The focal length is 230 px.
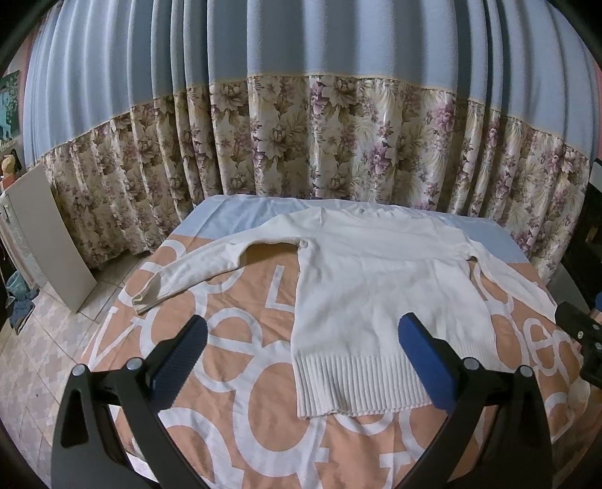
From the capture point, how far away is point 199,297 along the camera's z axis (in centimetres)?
38.8

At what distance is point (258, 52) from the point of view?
1.779 feet

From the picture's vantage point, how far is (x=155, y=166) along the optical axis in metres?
0.87

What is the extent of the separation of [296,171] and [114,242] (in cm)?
137.4

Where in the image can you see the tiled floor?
[49,353]

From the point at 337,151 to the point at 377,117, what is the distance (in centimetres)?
20.8

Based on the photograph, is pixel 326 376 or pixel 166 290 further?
pixel 166 290

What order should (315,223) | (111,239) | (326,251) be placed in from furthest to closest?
(111,239) → (315,223) → (326,251)

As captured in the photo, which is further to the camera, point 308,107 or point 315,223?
point 308,107

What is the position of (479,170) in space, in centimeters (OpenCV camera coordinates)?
(67.9, -29.1, 65.3)

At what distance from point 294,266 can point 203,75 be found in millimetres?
771

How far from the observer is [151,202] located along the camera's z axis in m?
0.94

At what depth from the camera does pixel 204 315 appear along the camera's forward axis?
1.176 feet

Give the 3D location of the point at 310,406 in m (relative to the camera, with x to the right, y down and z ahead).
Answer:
(0.011, 0.194, 0.233)

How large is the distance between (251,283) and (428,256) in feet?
1.24

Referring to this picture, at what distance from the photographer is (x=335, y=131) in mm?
746

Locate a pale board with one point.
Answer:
(49, 240)

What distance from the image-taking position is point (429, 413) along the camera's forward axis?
0.21 meters

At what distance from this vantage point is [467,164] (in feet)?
2.10

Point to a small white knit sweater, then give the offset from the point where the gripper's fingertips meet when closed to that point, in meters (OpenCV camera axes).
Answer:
(380, 293), offset (0.139, 0.047, 0.255)
